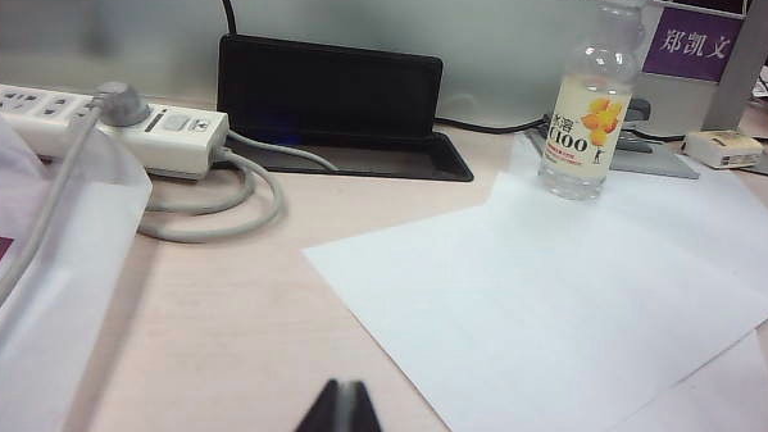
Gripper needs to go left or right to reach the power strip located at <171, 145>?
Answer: Left
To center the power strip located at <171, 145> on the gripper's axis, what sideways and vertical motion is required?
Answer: Left: 174mm; down: 134mm
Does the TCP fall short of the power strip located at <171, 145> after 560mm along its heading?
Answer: Nope
